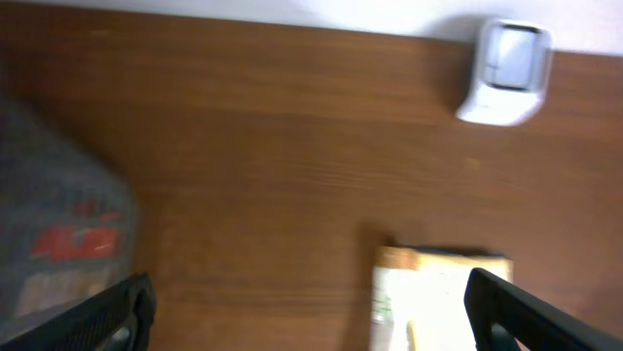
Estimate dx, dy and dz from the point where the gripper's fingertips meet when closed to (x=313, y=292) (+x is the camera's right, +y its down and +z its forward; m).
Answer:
(0.003, 0.117, 0.318)

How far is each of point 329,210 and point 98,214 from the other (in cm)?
29.1

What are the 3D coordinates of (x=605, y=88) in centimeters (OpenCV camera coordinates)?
(48.0, -14.4, 51.2)

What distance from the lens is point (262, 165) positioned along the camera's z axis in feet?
1.464

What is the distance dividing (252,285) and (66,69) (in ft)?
1.356

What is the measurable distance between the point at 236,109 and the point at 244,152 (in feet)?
0.220

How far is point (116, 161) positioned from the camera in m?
0.433

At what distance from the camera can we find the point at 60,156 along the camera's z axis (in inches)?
15.35

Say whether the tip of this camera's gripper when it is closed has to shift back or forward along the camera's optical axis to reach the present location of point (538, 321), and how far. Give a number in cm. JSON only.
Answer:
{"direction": "back", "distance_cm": 2.8}

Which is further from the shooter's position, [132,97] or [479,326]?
[132,97]

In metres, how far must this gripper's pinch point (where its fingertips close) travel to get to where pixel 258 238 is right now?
0.340

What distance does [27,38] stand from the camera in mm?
465

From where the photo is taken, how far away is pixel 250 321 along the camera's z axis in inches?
15.72

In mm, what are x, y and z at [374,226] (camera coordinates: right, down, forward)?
(85, 69, 438)

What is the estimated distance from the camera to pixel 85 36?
473 millimetres

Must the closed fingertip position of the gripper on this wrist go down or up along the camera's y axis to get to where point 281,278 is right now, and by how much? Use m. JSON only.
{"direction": "down", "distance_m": 0.100}

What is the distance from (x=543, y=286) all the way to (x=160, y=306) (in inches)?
20.29

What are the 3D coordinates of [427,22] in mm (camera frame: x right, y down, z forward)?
(177, -235, 481)

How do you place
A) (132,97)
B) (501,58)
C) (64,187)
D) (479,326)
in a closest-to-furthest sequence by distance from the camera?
(479,326) → (64,187) → (501,58) → (132,97)

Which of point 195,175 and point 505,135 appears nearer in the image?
point 195,175

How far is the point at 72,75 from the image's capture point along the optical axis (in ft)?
1.500

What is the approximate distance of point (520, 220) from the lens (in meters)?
0.453

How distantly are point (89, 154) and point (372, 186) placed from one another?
0.396 metres

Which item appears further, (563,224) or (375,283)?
(563,224)

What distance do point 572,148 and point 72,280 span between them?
71.2cm

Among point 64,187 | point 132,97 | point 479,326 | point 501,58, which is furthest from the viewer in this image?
point 132,97

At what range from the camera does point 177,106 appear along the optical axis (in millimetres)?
457
